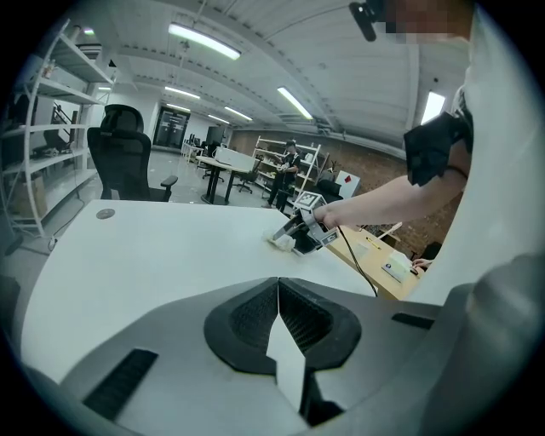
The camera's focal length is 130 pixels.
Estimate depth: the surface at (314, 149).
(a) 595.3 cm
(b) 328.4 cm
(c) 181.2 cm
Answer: b
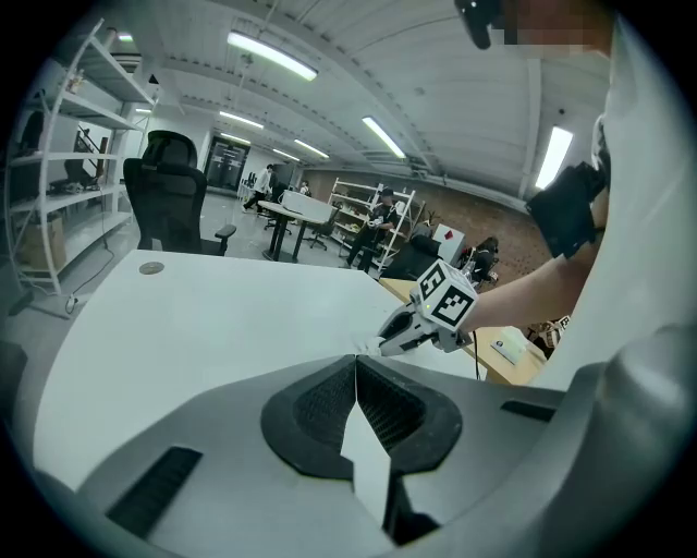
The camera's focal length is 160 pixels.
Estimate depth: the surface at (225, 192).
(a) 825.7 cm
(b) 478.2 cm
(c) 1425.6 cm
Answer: b
